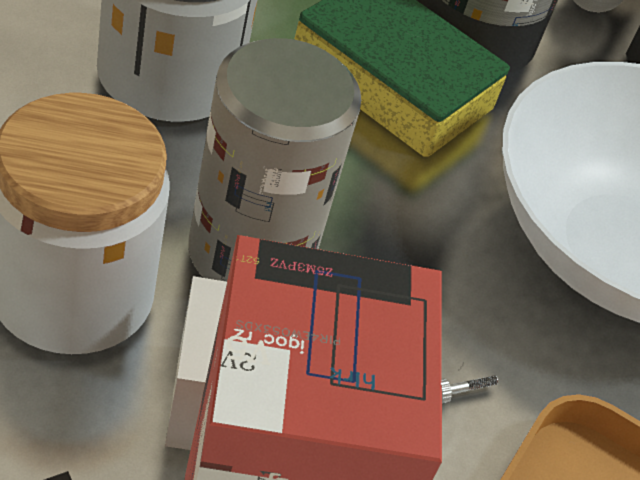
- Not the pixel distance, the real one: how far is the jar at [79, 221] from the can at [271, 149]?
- 3.5 in.
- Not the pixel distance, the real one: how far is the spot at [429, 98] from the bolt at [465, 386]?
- 7.0 in.
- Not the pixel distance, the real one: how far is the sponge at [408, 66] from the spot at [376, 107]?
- 1.2 in.
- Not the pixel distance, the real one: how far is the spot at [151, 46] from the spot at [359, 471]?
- 13.4 in.
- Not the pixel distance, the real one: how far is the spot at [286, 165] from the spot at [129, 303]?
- 3.8 in.
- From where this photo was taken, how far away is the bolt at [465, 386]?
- 23.4 in.
